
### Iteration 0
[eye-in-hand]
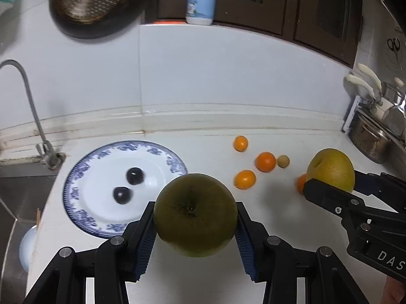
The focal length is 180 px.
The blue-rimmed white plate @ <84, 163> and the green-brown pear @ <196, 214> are 31.0 centimetres apart.
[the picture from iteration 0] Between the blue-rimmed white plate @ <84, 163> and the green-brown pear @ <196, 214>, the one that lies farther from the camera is the blue-rimmed white plate.

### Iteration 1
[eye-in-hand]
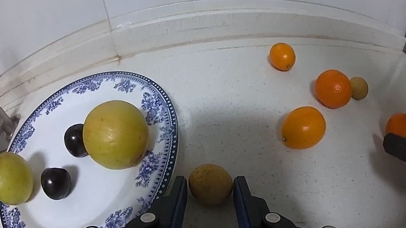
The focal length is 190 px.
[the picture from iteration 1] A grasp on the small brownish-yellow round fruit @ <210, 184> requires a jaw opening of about 2.7 centimetres.
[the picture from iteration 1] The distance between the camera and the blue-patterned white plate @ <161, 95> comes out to 17.1 centimetres.
